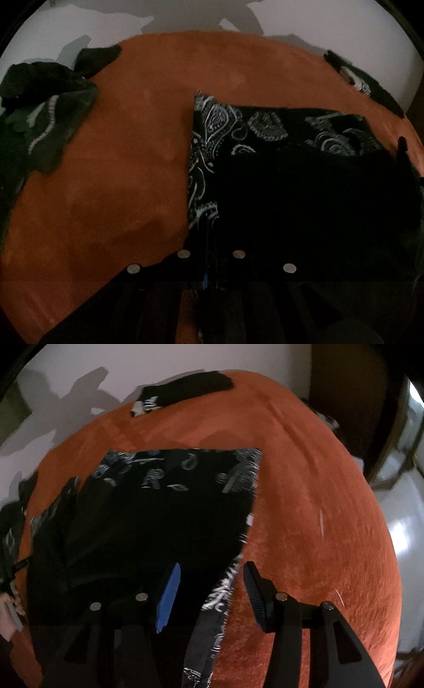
Seen from the camera, the spot at column 206, row 184 lies at a depth of 0.12 m.
Along the camera's viewing axis, the spot at column 195, row 162 is 0.13 m out.
In this image, the depth of the spot at column 234, row 123 is roughly 0.14 m.
A string stretched from the spot at column 197, row 198 to the spot at column 200, row 152 would measure 0.04 m.
Along the camera's viewing axis, the spot at column 214, row 129 is 0.13 m out.
The estimated depth of the spot at column 200, row 152 from the camera is 0.13 m.
